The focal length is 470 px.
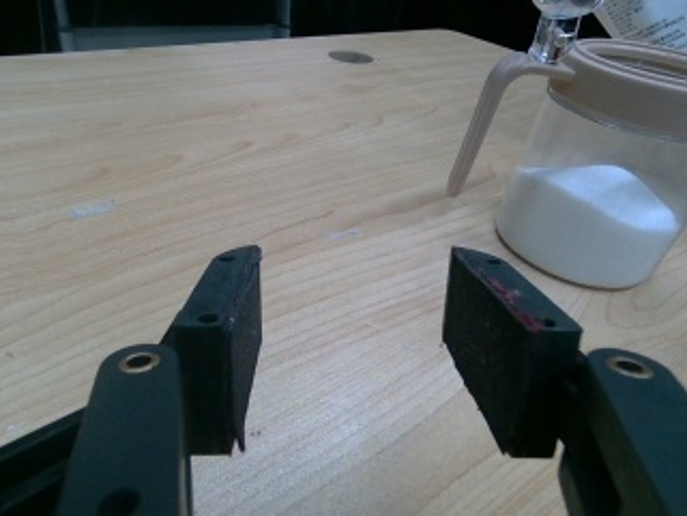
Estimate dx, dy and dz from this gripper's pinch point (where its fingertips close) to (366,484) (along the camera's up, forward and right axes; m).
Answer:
(-0.059, 0.023, 0.005)

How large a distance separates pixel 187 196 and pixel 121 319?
3.63 inches

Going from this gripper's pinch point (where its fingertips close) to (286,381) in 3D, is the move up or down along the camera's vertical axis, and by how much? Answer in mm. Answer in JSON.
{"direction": "down", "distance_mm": 36}

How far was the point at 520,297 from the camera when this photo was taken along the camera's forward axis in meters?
0.082

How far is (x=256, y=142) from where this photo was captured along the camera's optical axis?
0.308 m

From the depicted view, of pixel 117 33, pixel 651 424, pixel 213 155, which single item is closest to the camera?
pixel 651 424

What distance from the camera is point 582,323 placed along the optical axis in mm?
209

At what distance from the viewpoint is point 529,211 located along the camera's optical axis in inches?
9.07

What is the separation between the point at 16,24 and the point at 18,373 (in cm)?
158.5

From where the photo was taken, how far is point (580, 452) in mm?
69

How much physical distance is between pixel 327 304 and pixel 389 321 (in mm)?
27

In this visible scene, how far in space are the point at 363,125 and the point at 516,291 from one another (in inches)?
11.53

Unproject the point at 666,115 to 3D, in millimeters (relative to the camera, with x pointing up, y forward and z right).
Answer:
(52, 178, 118)

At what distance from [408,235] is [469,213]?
47 millimetres

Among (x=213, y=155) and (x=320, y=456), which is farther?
(x=213, y=155)

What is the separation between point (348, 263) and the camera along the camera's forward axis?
0.721 feet

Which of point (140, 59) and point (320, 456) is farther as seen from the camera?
point (140, 59)

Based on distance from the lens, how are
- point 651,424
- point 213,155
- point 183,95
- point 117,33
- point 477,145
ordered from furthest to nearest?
point 117,33
point 183,95
point 213,155
point 477,145
point 651,424

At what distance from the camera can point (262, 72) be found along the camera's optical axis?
430 mm

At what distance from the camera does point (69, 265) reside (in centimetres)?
19.1

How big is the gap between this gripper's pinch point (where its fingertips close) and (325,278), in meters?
0.095

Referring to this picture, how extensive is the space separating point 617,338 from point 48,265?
0.243 metres

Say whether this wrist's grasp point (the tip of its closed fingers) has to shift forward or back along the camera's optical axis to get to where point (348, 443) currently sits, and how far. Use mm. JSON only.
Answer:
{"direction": "forward", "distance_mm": 33}

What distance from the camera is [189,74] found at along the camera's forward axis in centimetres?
40.1

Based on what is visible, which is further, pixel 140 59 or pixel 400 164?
pixel 140 59

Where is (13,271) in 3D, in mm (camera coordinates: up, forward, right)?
(-6, 183, -137)

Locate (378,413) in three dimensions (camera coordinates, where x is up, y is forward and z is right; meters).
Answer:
(-0.052, 0.157, 0.012)
